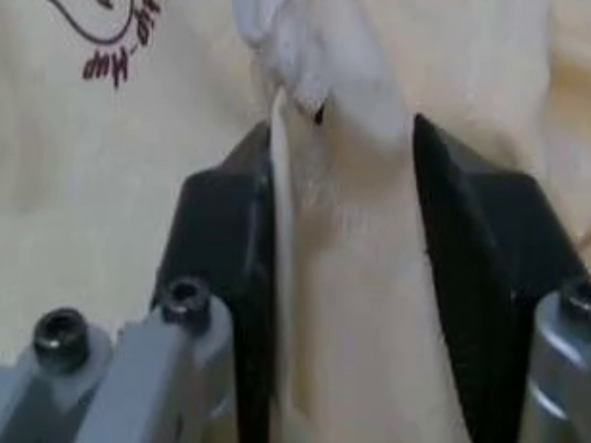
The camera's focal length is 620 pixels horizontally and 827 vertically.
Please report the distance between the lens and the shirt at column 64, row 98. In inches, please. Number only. 6.1
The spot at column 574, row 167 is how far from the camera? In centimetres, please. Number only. 14.4
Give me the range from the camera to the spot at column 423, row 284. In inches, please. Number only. 5.3
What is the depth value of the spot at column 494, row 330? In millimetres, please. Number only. 102
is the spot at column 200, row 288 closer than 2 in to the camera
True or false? False.
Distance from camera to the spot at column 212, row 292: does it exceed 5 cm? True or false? True.
